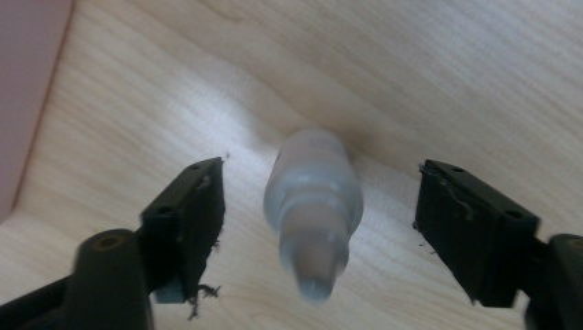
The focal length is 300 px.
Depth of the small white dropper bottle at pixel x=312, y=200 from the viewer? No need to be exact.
about 0.08 m
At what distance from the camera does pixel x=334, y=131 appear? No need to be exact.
about 0.13 m
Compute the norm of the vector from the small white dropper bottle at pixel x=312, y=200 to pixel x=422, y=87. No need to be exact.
about 0.08 m
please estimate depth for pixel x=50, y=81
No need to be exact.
about 0.13 m
